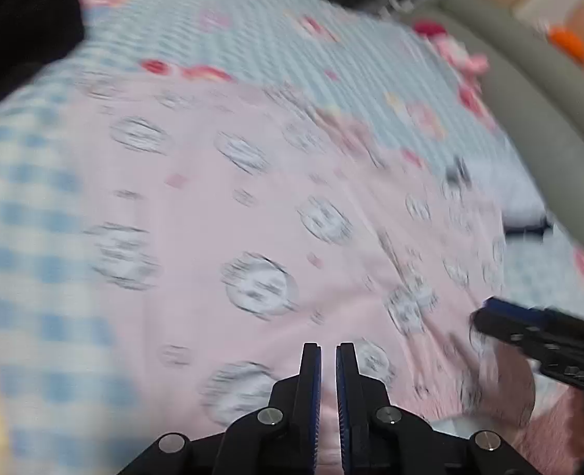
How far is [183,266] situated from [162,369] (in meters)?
0.056

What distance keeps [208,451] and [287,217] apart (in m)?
0.172

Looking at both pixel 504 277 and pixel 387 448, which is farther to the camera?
pixel 504 277

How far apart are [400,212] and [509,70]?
3.389 ft

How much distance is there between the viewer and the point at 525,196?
431mm

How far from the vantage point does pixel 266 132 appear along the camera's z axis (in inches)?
10.82

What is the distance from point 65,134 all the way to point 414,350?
0.920ft

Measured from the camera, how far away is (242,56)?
14.80 inches

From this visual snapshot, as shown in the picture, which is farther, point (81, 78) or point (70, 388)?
point (81, 78)

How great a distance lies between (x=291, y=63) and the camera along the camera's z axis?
1.454 ft

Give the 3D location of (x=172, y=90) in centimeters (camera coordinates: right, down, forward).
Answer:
(-10.8, -13.2, 24.9)

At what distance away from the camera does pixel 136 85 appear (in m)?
0.229

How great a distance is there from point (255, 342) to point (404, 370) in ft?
0.340

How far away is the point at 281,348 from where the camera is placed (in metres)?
0.158

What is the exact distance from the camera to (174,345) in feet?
0.433

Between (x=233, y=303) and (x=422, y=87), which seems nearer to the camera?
(x=233, y=303)

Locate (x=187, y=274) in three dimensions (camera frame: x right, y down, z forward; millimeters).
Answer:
(-54, 18, 158)

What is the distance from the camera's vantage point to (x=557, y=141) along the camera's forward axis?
697 mm

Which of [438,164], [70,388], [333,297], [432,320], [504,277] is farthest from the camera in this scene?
[438,164]

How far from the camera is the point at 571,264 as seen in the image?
1.452ft

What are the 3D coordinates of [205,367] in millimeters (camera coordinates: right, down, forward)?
(-40, 58, 133)

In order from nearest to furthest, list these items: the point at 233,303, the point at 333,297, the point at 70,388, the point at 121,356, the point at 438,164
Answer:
the point at 70,388
the point at 121,356
the point at 233,303
the point at 333,297
the point at 438,164

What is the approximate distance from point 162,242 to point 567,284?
1.909 feet
